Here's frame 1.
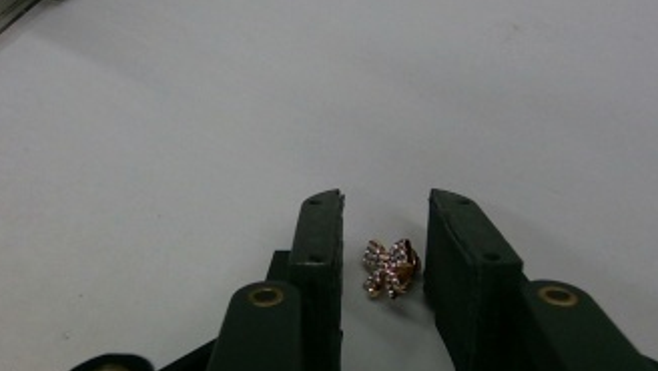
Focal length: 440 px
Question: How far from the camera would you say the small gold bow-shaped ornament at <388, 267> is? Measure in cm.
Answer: 9.4

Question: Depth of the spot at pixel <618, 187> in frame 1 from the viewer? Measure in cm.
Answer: 11.8

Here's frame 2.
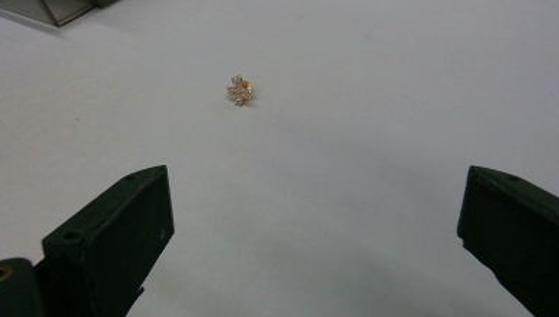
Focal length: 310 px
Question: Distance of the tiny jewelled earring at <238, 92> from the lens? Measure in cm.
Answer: 18.6

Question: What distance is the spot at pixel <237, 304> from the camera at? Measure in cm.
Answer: 12.0

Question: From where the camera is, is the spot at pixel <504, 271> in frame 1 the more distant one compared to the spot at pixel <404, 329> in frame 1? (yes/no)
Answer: No.

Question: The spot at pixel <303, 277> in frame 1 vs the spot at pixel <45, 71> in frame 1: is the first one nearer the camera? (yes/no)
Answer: Yes.

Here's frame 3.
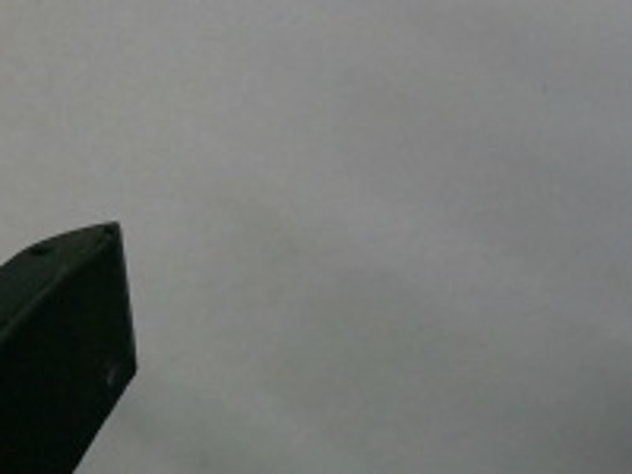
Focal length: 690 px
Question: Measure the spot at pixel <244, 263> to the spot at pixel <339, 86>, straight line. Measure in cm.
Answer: 4.6

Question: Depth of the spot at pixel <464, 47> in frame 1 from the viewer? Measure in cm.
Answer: 14.9

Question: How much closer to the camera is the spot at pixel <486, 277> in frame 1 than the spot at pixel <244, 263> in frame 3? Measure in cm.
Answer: 6.9

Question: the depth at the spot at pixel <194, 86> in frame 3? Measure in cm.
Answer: 15.6

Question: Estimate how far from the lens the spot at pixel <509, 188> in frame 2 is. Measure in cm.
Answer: 7.0

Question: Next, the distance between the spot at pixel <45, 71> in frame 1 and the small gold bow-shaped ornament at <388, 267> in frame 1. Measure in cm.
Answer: 14.0

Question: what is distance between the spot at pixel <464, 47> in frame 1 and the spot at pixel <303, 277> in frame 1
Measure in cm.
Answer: 11.3

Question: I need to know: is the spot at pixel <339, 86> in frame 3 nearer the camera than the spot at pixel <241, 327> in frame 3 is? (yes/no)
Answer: No.

